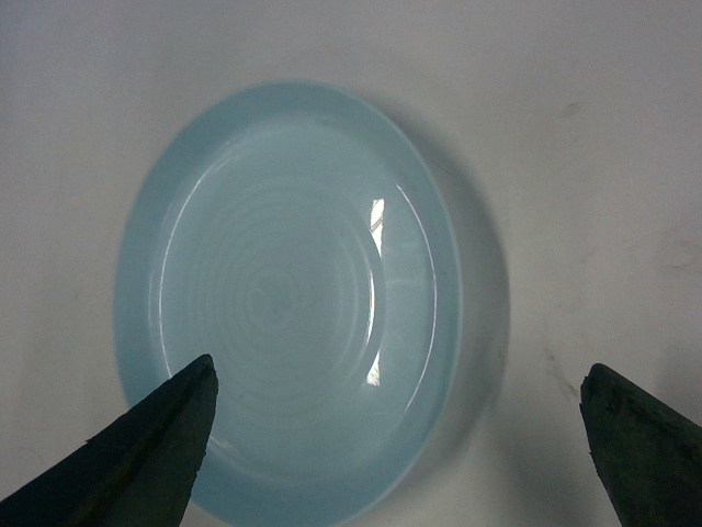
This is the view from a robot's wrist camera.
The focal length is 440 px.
Question: How far away does point x=631, y=471 sit from the point where this was shot?
Answer: I'd estimate 83 mm.

Question: Let me know the depth of the tray at pixel x=291, y=298.
Answer: It's about 189 mm away.

Question: Camera distance of point x=174, y=277?
Answer: 226 mm.

Question: distance camera point x=598, y=214
Answer: Looks like 138 mm.

